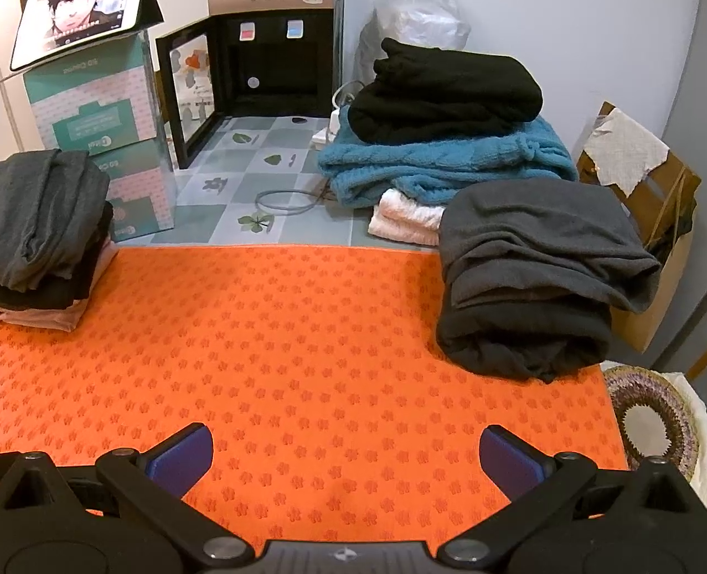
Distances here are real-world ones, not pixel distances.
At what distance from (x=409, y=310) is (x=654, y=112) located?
116.5 centimetres

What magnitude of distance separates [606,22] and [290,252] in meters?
1.08

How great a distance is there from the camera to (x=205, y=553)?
5.0 cm

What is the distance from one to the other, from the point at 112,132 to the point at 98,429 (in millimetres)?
365

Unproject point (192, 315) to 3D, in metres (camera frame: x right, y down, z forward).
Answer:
(-0.187, 0.030, 0.453)

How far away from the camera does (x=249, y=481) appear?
0.32 meters

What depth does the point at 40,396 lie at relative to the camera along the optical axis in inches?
14.00

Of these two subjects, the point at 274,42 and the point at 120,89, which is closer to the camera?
the point at 120,89

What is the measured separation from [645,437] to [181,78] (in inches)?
46.42

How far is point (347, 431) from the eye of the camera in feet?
1.17

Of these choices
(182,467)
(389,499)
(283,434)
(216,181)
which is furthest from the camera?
(216,181)

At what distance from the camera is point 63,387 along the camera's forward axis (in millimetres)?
368

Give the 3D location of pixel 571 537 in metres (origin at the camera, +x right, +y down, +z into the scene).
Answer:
(0.036, 0.039, 0.051)

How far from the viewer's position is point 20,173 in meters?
0.34

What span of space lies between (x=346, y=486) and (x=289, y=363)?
0.14 metres

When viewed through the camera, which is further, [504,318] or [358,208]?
[358,208]

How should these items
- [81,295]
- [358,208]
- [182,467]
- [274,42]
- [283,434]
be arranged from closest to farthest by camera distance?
[182,467] < [283,434] < [81,295] < [358,208] < [274,42]

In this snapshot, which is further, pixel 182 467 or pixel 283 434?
pixel 283 434

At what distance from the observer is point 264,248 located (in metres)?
0.54

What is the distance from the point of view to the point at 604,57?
87.6 cm

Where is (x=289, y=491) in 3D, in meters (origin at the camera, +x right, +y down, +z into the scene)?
(-0.054, 0.170, 0.312)

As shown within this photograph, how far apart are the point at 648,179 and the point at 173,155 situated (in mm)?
1081

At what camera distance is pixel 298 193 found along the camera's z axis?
648mm
